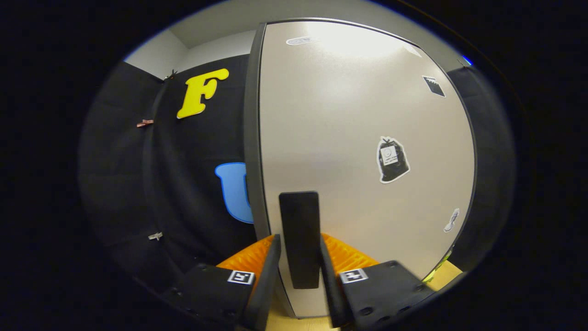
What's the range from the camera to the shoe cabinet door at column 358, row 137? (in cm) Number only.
14.6

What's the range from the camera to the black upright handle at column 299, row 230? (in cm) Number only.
12.3

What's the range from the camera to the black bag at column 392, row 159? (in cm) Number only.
14.7

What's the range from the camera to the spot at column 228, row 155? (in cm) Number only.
60.9

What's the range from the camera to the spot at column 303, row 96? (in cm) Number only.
14.3

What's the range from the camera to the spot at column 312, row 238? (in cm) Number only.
12.2

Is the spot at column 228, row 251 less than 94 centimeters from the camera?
yes

